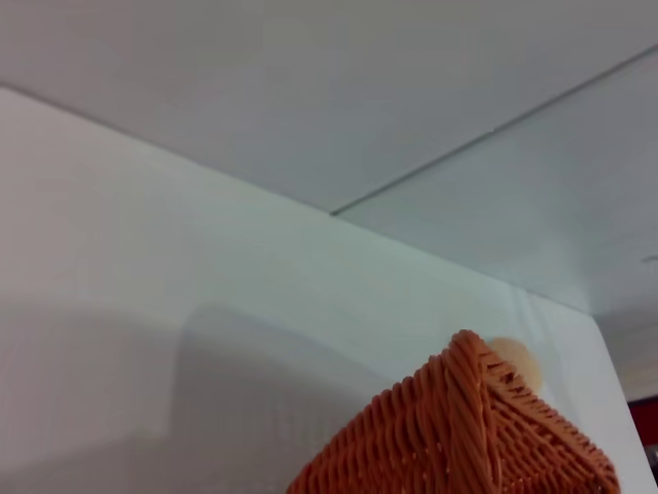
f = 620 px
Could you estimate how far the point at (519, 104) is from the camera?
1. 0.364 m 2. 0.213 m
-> 1.
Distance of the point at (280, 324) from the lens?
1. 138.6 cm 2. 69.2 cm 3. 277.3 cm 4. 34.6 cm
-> 4.
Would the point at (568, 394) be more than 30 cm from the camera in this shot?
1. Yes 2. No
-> 1.
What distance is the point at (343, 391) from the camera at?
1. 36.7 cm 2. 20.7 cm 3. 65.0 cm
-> 1.
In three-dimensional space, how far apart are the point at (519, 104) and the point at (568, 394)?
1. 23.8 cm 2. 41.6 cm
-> 2.
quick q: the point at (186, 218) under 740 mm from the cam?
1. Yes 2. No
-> 1.
